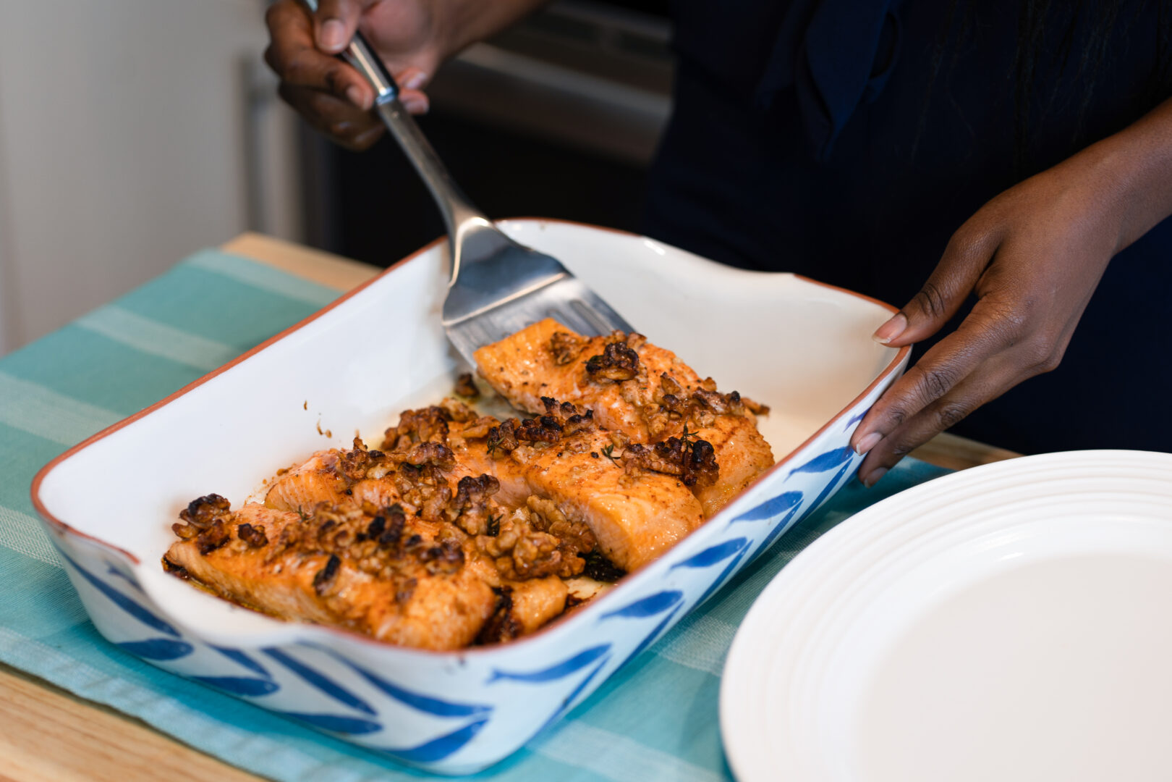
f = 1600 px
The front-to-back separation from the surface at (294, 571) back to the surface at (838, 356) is 15.9 cm.
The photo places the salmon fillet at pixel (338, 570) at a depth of 62.5 cm.
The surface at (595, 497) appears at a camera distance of 69.3 cm.
